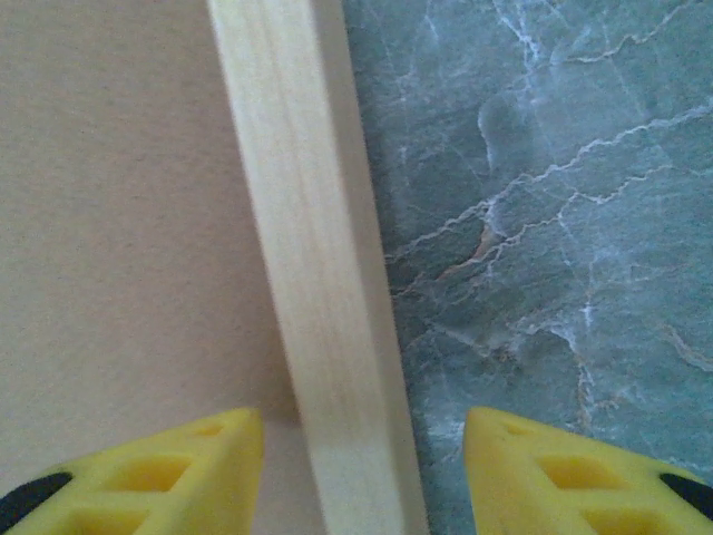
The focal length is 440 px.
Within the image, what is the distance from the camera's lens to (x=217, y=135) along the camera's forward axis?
0.332ft

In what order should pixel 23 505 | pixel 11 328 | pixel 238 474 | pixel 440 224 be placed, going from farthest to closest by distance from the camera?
1. pixel 11 328
2. pixel 440 224
3. pixel 238 474
4. pixel 23 505

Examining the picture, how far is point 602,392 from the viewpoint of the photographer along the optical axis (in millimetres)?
102

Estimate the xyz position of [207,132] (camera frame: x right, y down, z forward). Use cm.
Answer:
(-3.6, -3.1, 10.2)

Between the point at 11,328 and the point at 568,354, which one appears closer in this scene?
the point at 568,354

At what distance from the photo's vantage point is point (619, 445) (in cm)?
10.4

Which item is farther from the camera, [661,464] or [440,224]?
[440,224]

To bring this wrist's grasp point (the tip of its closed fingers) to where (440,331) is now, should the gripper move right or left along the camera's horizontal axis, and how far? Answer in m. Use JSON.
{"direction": "right", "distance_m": 0.019}

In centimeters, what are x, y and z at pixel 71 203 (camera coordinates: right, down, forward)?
(-7.5, -1.6, 11.2)

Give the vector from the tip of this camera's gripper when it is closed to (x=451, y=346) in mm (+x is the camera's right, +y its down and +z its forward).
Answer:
(22, -15, 14)

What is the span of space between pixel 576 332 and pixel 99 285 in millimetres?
122

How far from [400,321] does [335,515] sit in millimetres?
45

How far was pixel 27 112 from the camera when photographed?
107 mm

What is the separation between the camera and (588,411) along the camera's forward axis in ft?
0.341

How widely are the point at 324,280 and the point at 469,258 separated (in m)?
0.038

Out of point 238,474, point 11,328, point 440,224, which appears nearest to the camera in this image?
point 238,474

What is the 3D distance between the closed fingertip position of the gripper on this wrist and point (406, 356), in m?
0.024

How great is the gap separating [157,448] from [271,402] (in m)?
0.045

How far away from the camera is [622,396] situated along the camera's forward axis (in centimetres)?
10.1

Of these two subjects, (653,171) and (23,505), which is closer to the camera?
(23,505)

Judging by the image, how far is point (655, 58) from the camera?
0.084 meters

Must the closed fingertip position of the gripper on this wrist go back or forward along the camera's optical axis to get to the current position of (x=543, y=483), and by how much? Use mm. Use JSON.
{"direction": "back", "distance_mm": 31}

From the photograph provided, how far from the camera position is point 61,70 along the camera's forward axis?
0.340ft

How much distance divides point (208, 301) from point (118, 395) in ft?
0.145

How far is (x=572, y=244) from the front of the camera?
0.095 metres

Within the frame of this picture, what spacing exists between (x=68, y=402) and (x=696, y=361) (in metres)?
0.168

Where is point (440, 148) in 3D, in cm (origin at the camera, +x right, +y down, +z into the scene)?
(1.8, -2.5, 9.6)
